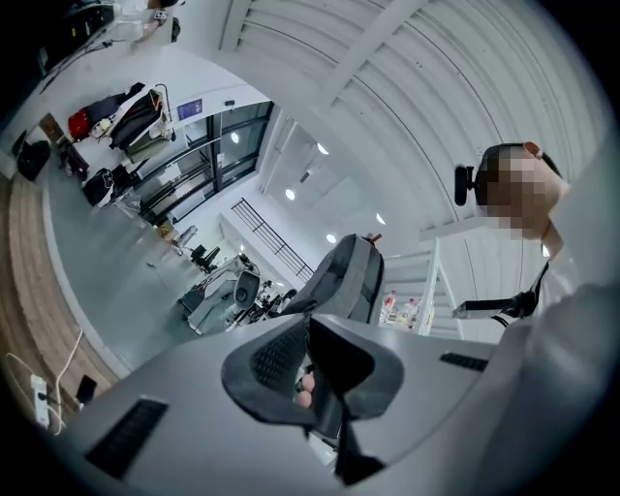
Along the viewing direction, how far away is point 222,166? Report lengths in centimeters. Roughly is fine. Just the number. 408
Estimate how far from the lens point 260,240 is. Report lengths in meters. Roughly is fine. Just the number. 6.34
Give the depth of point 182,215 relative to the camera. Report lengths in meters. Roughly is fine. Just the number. 4.18
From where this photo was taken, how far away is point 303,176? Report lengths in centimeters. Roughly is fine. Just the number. 510
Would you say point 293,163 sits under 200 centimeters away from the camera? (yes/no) No
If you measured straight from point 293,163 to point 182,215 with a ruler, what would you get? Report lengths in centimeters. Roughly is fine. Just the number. 448
